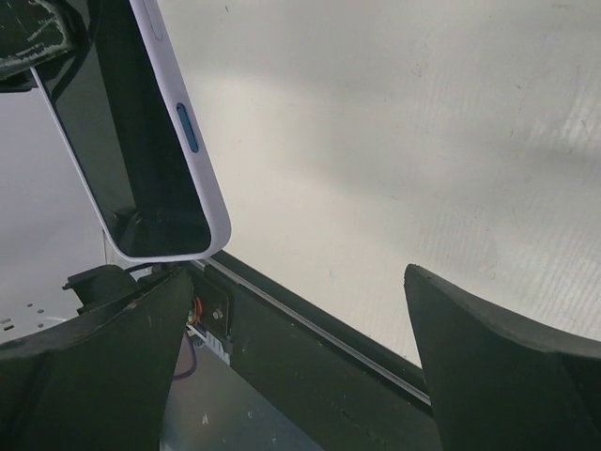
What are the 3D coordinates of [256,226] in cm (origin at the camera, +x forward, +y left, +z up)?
(41.0, 5.0, 0.4)

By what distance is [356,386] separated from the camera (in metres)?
0.355

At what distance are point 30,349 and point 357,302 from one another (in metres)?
0.287

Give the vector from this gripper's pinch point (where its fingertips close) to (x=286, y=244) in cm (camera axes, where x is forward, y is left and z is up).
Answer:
(23.4, 1.4, 0.3)

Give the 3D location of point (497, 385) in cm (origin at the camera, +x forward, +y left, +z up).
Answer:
(8.0, -4.3, -3.4)

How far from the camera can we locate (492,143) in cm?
23.4

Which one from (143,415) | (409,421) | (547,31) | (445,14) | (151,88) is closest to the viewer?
(143,415)

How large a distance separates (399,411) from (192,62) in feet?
1.412

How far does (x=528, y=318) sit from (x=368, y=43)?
0.812 feet

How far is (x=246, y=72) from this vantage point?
36.9 cm

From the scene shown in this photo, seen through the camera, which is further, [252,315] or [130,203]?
[252,315]

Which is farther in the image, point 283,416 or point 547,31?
point 283,416

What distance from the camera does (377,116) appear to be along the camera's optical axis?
28.5cm

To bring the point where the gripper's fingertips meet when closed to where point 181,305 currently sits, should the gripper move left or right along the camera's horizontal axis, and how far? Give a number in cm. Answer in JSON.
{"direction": "left", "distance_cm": 4.3}

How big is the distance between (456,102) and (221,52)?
0.261 metres

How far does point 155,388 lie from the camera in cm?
11.2

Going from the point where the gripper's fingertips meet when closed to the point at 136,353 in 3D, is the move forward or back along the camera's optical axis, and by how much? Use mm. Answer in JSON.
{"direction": "back", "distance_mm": 50}

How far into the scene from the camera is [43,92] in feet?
0.533

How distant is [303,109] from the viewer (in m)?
0.331

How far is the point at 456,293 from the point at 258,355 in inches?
15.02

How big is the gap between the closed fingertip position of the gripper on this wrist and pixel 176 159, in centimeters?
6.6

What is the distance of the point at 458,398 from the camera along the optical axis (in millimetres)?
100

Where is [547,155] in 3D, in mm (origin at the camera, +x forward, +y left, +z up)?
(216, -146, 45)

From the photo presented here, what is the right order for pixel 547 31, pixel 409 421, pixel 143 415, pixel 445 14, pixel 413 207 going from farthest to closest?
pixel 409 421, pixel 413 207, pixel 445 14, pixel 547 31, pixel 143 415

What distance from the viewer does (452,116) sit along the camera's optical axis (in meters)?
0.247

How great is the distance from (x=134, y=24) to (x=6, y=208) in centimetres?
64.5

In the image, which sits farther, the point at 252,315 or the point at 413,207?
the point at 252,315
